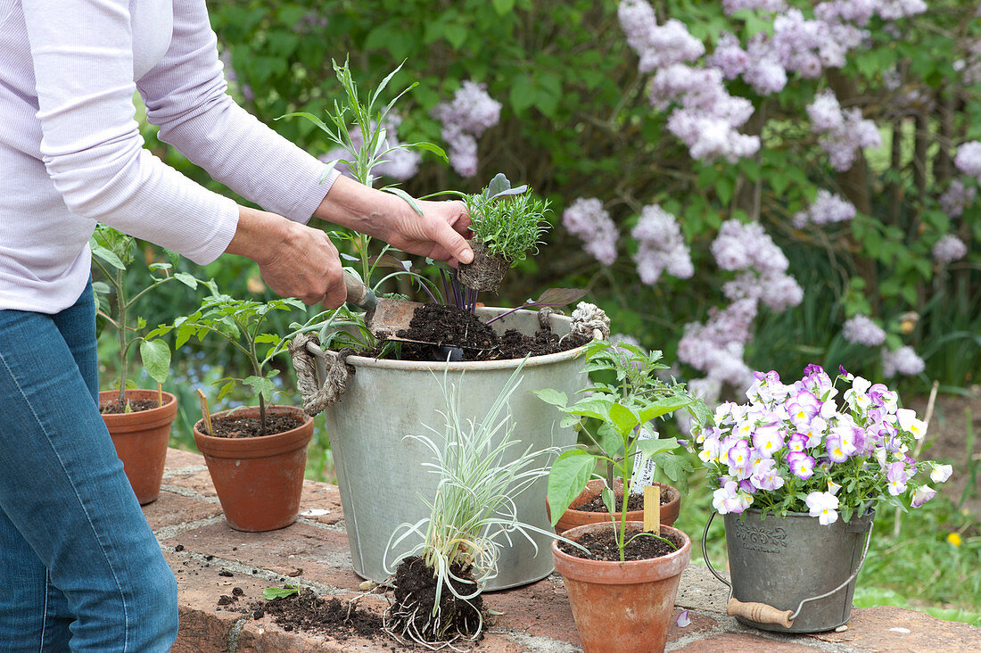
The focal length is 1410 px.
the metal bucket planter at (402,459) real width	0.3m
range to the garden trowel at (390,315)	1.5m
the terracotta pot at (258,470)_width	0.1m
